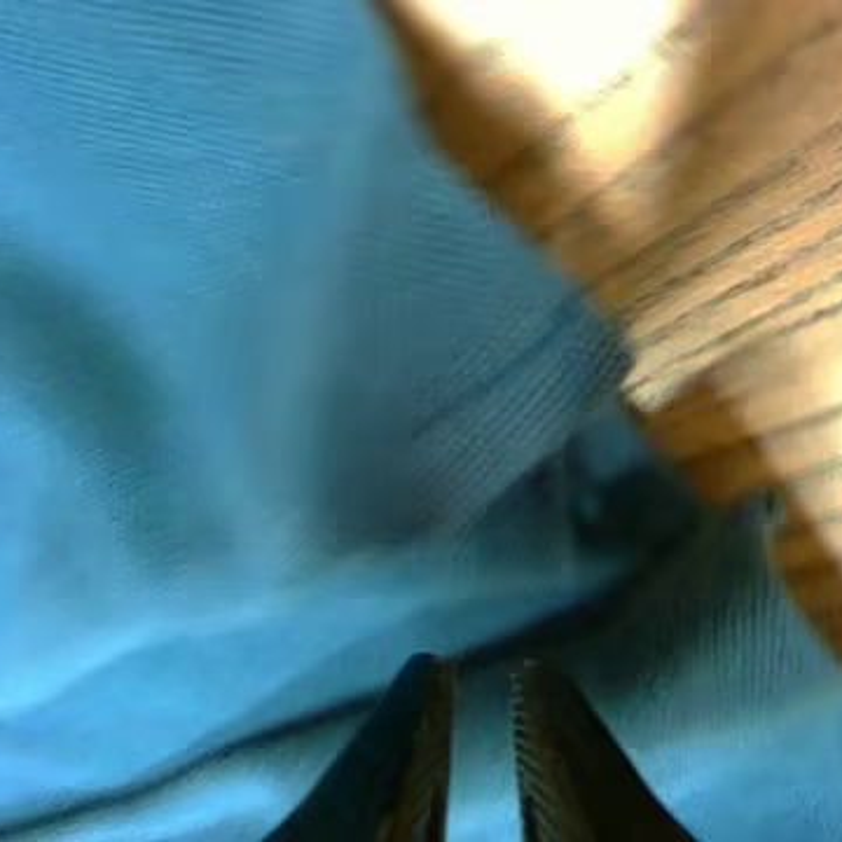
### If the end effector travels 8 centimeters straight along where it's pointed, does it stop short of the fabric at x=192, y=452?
nope

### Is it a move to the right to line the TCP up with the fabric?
nope

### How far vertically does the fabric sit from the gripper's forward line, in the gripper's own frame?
up by 1.5 centimeters

